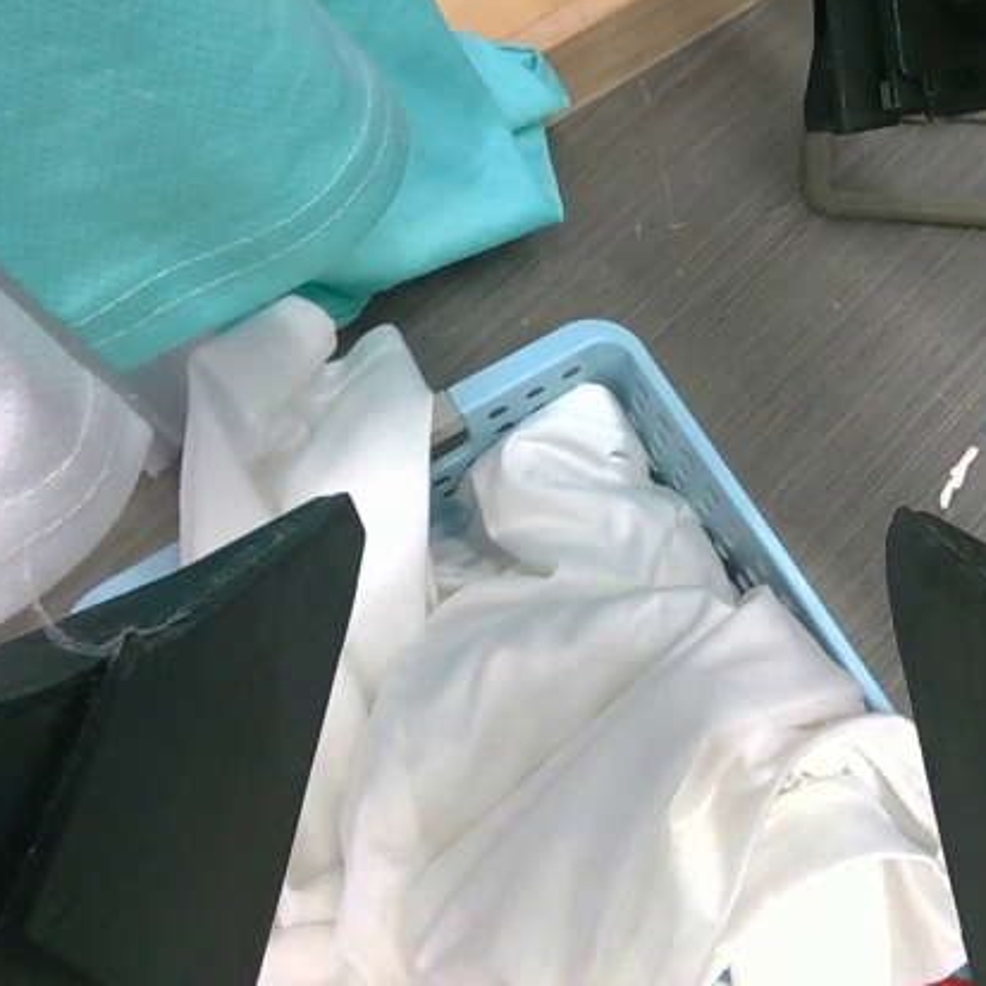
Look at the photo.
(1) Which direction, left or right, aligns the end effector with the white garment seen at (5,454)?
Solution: left
